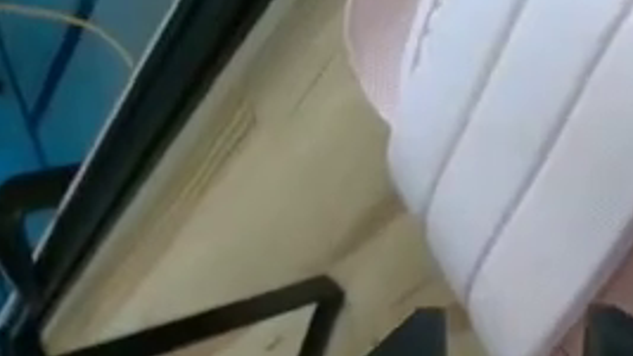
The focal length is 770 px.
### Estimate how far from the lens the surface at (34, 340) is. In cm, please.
Its depth is about 60.5 centimetres.

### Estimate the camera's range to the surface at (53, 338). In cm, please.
The surface at (53, 338) sits about 58.6 centimetres away.

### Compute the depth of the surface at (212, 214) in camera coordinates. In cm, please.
It's 36.7 centimetres away.

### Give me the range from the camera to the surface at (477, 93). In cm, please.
About 14.8 centimetres.

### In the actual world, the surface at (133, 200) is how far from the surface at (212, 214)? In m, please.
The distance is about 0.080 metres.

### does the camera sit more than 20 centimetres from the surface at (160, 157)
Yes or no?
Yes.

